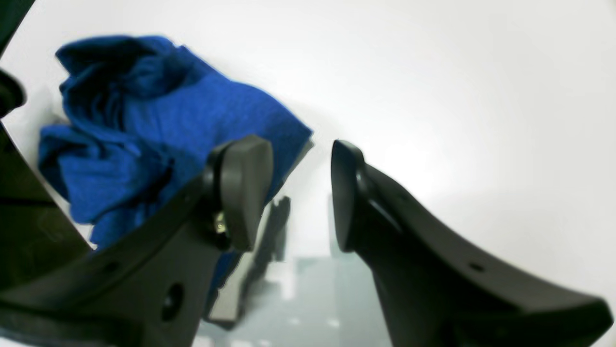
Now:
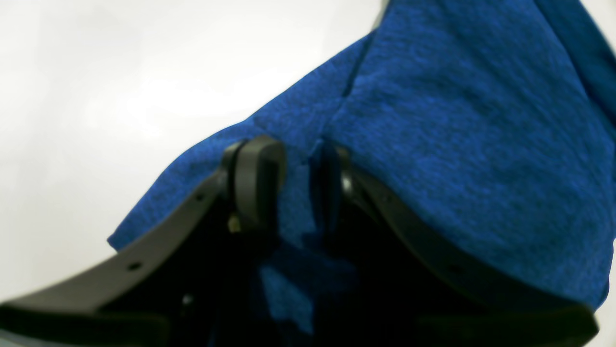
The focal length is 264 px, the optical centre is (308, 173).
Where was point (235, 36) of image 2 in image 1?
[300, 95]
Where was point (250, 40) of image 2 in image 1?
[309, 95]
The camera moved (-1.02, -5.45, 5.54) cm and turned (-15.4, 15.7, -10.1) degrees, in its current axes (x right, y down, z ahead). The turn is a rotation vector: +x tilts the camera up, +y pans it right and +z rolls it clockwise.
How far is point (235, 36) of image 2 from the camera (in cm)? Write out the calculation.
Match in image 1: (300, 95)
Lens distortion: small
With the camera's turn undone = (300, 95) rotated by (15.4, -15.7, 10.1) degrees = (243, -4)
Shift in y = -4 - 36 = -40 px
Pixels from centre = -4 - 173 = -177 px
Depth = (focal length · move down - pixels from centre · move ahead) / shift = (264 · (-5.45) - (-177) · 5.54) / (-40) = (-1438.8 - (-980.58)) / (-40) = -458.22 / (-40) = 11.5 cm
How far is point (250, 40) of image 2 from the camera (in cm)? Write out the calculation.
Match in image 1: (309, 95)
Lens distortion: small
With the camera's turn undone = (309, 95) rotated by (15.4, -15.7, 10.1) degrees = (253, -1)
Shift in y = -1 - 40 = -41 px
Pixels from centre = -1 - 173 = -174 px
Depth = (focal length · move down - pixels from centre · move ahead) / shift = (264 · (-5.45) - (-174) · 5.54) / (-41) = (-1438.8 - (-963.96)) / (-41) = -474.84 / (-41) = 11.6 cm
